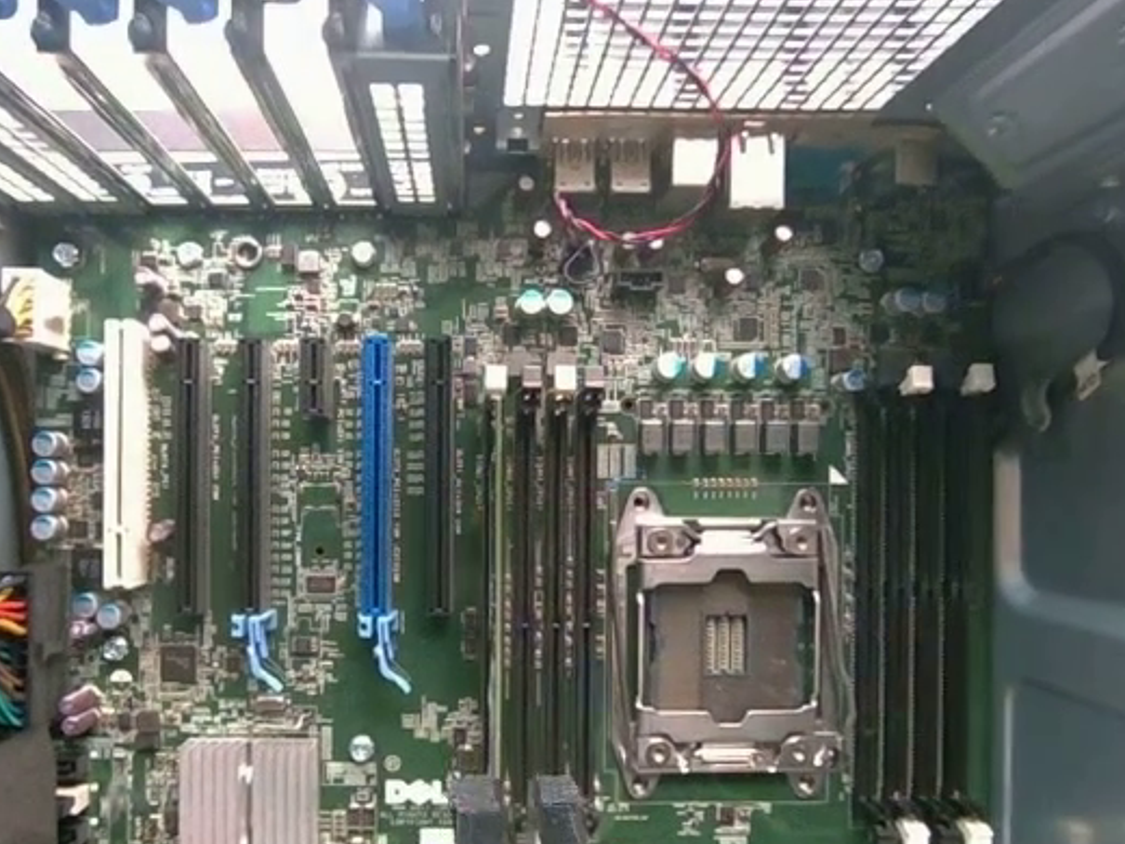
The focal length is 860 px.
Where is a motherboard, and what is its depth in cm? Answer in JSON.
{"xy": [422, 507], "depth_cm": 28.5}
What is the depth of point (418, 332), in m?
0.286
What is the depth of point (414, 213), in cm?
28.4
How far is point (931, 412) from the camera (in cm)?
28.3
